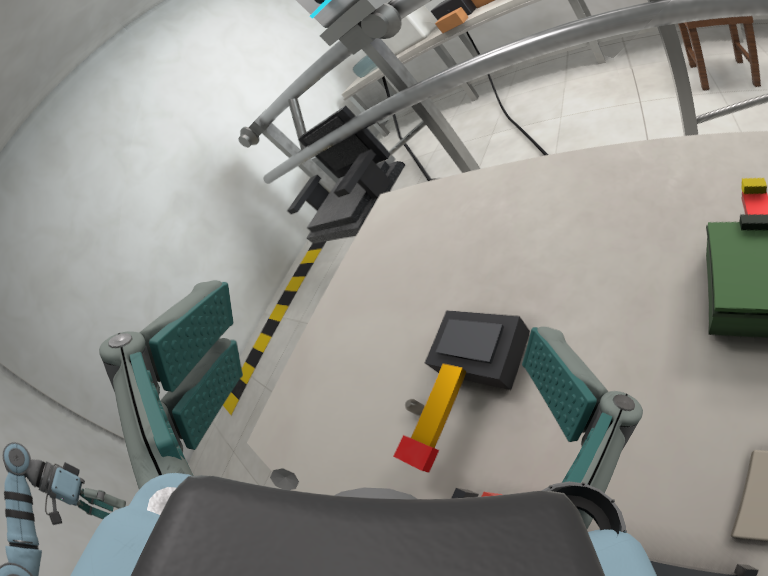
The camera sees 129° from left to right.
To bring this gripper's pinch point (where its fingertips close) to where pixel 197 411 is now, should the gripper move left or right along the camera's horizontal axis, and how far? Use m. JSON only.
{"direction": "left", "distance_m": 0.062}

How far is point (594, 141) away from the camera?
164.0 centimetres

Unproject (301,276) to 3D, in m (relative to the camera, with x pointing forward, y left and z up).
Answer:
(3.160, 0.783, 0.109)

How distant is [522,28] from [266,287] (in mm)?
4323

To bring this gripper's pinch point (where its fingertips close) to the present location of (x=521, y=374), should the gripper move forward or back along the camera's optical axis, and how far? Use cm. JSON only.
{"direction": "forward", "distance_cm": 33.9}

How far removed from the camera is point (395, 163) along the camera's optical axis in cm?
190.4

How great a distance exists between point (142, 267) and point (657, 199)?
332.8cm

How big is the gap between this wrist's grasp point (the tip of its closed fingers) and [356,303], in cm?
73.4

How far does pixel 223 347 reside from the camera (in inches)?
4.89

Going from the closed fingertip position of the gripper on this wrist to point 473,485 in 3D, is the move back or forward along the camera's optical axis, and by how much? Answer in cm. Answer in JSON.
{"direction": "forward", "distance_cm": 28.3}

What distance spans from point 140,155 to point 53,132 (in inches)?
38.02

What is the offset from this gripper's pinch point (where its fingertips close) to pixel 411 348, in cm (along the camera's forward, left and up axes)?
(52.0, -5.5, -9.6)

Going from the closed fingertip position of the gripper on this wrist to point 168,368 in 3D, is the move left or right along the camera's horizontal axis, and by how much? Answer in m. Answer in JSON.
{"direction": "left", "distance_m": 0.062}

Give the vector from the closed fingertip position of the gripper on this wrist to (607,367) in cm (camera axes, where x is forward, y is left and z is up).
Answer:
(25.2, -30.4, -8.7)

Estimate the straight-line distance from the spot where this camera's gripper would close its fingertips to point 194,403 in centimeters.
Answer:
7.3

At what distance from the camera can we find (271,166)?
3306 millimetres

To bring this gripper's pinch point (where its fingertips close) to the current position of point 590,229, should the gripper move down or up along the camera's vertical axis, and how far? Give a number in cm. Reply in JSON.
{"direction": "up", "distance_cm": 12.4}

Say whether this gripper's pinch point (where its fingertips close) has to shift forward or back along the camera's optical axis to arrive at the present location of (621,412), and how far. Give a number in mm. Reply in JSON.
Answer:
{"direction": "back", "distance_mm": 55}

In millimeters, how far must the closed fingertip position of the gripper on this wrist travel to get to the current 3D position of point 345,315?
741

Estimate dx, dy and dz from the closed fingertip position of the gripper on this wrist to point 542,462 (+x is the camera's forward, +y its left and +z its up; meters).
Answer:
(0.242, -0.209, -0.208)
